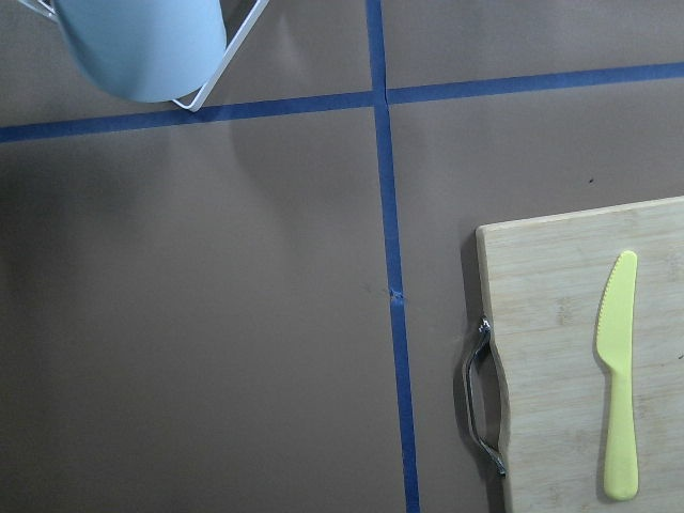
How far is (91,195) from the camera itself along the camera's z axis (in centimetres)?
32.5

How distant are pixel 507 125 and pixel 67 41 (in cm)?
25.0

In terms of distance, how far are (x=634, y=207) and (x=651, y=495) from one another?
19.8 centimetres

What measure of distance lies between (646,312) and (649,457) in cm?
10.2

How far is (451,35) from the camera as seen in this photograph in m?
0.316

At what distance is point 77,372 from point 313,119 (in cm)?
23.4

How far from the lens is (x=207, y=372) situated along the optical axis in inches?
13.37

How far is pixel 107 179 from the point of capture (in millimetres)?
324

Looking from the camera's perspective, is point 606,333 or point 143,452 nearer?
point 606,333

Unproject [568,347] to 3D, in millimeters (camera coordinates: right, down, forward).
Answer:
(148, 58, 325)

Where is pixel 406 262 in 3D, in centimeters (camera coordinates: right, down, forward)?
(4.3, 0.2, 33.3)

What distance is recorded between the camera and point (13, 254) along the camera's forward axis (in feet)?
1.078

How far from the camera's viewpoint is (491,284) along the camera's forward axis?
32.0 cm

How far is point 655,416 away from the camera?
0.332m

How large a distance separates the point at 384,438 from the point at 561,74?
271 mm

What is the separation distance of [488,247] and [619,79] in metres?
0.138

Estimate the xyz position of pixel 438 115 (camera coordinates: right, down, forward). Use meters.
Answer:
(0.062, -0.093, 0.322)

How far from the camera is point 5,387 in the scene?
1.109 ft

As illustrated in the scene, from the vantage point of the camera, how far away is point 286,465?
348 millimetres
